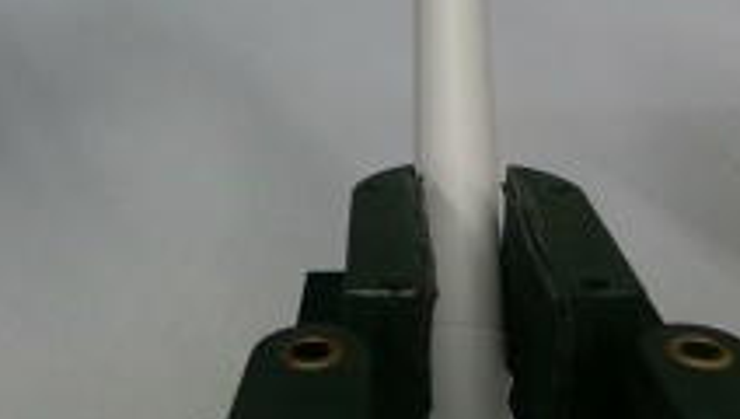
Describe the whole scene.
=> A smooth white cylindrical object stands between the two dark jaws of a gripper. Brass-rimmed holes are visible on the gripper at the lower left and lower right. The background is a plain, blurry grey surface.
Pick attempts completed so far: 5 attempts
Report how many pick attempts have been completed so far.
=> 5 attempts
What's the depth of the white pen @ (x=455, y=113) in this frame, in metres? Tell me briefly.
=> Estimated at 0.095 m.
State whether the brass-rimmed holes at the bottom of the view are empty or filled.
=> Empty
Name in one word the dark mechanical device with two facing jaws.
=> Gripper
